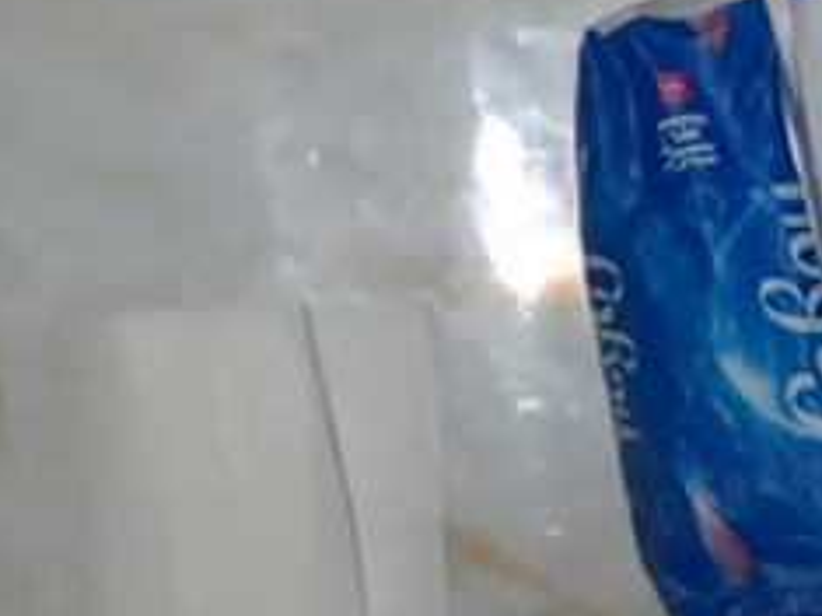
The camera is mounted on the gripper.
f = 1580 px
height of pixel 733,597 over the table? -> It's 1.5 in up.
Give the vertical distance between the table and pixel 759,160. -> It's 1.4 in up.
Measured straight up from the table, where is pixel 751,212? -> Its height is 1.5 in.
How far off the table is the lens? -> It's 15.4 in up.
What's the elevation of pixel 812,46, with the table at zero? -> Its height is 1.8 in.
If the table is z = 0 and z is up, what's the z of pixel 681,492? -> It's 1.4 in up.
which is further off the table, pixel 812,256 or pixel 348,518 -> It's pixel 812,256.
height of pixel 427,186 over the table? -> Its height is 0.0 in.
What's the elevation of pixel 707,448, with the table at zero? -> It's 1.5 in up.
